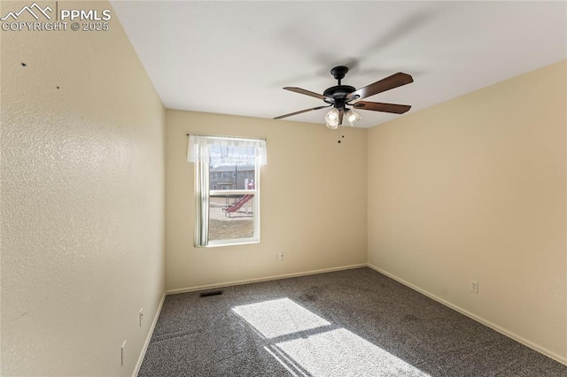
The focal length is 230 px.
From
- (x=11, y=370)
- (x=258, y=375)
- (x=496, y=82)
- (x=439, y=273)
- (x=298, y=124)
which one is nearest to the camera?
(x=11, y=370)

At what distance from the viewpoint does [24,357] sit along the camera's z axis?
0.68m

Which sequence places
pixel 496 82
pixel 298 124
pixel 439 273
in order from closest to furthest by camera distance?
pixel 496 82
pixel 439 273
pixel 298 124

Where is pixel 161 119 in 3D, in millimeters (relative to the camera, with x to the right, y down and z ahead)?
(-1467, -827, 2812)

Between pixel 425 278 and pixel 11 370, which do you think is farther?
pixel 425 278

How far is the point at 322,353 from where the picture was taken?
6.68ft

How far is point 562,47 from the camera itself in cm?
173

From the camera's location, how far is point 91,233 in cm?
109

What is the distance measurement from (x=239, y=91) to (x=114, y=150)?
1.51 meters

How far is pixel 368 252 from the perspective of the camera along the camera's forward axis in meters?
4.14

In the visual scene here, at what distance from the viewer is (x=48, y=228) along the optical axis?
80 cm

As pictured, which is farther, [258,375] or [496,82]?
[496,82]

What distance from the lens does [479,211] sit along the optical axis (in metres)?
2.50

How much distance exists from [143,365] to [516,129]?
3874 millimetres

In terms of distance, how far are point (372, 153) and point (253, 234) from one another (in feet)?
7.99

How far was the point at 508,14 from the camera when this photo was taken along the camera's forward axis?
4.61 ft

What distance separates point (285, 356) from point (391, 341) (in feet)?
3.28

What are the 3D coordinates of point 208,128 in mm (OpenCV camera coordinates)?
(-1046, -836, 3264)

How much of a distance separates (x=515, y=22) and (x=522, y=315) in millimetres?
2441

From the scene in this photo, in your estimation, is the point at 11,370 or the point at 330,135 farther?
the point at 330,135

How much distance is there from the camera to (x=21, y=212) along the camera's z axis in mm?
680

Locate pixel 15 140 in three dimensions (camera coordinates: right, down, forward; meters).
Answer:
(-0.75, -0.14, 0.66)

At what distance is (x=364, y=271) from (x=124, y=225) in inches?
141
